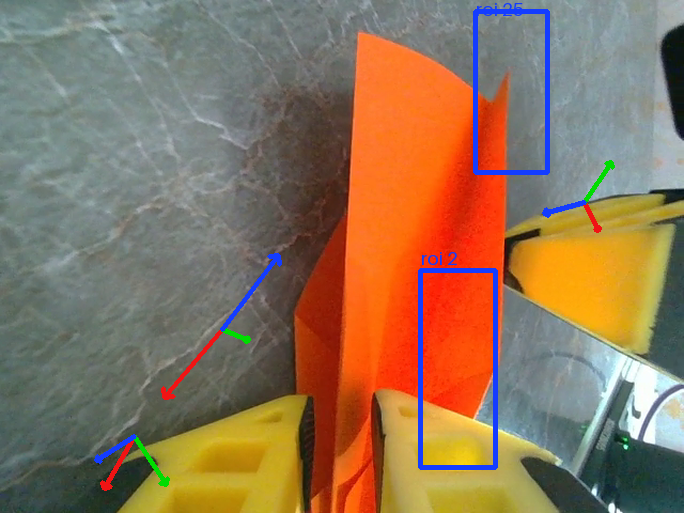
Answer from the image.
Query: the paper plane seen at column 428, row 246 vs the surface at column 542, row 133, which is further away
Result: The surface at column 542, row 133
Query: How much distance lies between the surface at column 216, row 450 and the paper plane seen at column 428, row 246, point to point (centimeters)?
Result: 8.1 cm
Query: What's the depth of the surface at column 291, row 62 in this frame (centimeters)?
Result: 9.5 cm
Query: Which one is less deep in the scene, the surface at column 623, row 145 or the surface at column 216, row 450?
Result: The surface at column 216, row 450
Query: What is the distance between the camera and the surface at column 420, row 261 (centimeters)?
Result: 12.5 cm
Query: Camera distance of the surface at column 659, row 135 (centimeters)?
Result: 50.9 cm
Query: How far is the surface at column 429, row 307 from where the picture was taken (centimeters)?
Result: 13.0 cm
